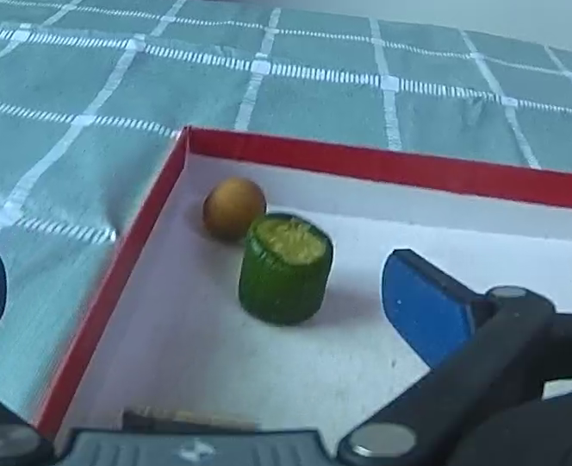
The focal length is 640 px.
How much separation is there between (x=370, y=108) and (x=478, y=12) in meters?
0.747

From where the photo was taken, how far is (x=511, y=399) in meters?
0.086

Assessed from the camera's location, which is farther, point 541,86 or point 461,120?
point 541,86

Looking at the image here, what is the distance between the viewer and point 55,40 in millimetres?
429

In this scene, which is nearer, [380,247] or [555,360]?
[555,360]

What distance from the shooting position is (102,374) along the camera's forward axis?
0.641ft

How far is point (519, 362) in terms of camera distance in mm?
86

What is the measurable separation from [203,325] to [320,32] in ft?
1.171

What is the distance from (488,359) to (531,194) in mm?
228

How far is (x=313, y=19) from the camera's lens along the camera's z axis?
1.807ft

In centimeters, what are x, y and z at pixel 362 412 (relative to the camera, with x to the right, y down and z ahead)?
(2.6, 6.0, 20.7)

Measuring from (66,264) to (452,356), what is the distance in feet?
0.634

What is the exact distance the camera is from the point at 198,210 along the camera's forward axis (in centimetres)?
28.2

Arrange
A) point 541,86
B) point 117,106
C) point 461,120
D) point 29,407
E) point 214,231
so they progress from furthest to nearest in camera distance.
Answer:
1. point 541,86
2. point 461,120
3. point 117,106
4. point 214,231
5. point 29,407

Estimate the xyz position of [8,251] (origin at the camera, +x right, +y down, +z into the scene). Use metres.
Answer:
(-0.112, 0.011, 0.245)

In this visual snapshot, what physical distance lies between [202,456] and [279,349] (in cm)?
16.3

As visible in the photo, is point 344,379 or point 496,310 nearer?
point 496,310

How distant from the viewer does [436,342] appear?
0.119 m

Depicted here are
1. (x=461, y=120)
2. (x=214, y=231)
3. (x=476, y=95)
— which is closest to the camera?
(x=214, y=231)

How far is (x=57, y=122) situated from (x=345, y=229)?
0.172m

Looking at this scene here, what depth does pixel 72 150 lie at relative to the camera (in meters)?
0.317

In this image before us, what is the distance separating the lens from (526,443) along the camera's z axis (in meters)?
0.065

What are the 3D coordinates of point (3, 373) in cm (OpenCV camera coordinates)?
(-9.1, 5.0, 19.6)
